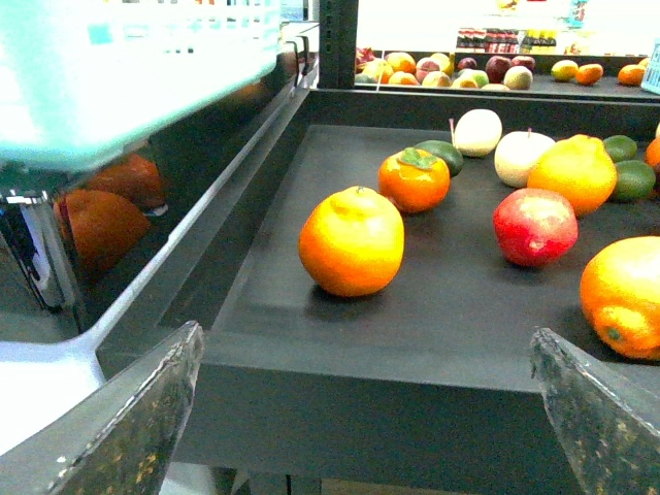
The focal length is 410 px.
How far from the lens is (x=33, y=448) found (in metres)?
0.061

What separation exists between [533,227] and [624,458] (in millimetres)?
331

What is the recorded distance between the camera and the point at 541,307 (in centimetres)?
34.8

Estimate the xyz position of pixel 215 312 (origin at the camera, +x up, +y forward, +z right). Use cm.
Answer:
(-4.9, 32.4, -9.0)

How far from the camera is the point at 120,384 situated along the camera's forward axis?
7.5cm

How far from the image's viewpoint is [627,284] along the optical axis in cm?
27.0

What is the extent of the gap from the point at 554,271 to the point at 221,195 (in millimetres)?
331

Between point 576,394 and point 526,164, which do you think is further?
point 526,164

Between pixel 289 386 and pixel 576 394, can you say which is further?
pixel 289 386

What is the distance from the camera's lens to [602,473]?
7.7cm

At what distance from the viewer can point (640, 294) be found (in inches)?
10.35

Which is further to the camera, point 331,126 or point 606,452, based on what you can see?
point 331,126

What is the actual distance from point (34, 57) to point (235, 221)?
0.760ft

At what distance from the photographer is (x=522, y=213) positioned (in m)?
0.379

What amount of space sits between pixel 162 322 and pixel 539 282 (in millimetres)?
327

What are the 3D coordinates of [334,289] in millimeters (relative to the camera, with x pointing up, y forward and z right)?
(-31, 338, 5)

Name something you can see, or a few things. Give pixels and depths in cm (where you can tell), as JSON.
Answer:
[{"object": "orange", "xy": [351, 240], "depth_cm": 32.0}, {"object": "teal basket", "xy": [135, 72]}]

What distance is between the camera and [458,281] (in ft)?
1.251
